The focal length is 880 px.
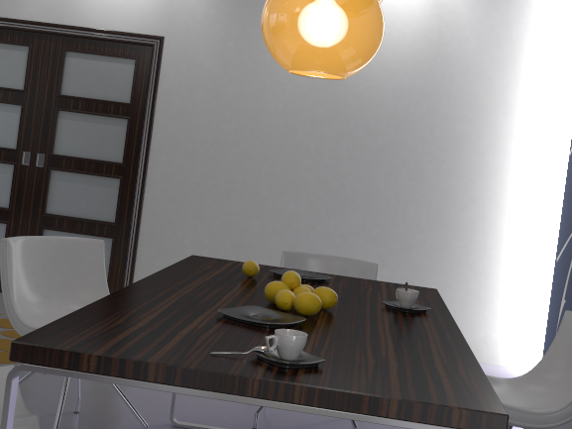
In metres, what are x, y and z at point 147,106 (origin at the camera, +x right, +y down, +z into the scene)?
(-1.03, -0.80, 6.50)

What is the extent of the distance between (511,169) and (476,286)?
2.88 ft

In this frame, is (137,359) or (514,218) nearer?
(137,359)

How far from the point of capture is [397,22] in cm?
631

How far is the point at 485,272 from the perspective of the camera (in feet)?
20.8

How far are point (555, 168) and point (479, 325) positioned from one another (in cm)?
125

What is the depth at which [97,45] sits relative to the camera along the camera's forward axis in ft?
21.5

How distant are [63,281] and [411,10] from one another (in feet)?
11.6

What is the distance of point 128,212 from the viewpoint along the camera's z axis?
658 cm

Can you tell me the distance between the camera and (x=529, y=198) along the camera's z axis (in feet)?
20.6

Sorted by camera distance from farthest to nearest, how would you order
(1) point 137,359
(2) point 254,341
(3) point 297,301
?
(3) point 297,301
(2) point 254,341
(1) point 137,359

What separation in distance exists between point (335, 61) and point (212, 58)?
4.15 meters

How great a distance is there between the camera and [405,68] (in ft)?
20.7

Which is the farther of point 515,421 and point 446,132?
point 446,132

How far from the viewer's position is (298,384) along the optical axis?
1970 mm

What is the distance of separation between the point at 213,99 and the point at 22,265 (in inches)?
117

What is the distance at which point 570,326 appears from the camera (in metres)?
3.60

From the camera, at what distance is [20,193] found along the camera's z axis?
21.8 ft

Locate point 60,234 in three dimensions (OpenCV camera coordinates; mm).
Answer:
(-1692, 147, 6658)

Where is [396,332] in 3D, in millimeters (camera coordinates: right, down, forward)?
(342, 366, 2750)

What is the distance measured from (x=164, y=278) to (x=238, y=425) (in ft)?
4.10

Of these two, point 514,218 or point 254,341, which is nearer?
point 254,341

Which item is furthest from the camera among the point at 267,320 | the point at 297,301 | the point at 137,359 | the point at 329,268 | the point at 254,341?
the point at 329,268
